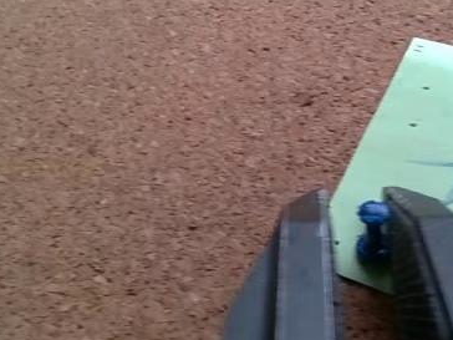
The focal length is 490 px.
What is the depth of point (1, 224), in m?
0.11
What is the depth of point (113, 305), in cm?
9.8
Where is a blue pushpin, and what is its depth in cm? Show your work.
Position in the image: (373, 212)
Edges: (373, 201), (373, 264)
Size in pixels = 264 - 201 = 63 px
Real size ≈ 1.3 cm
Distance from the camera = focal length * real size / size in pixels = 490 * 1.3 / 63 = 10.1 cm
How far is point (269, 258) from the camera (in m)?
0.08
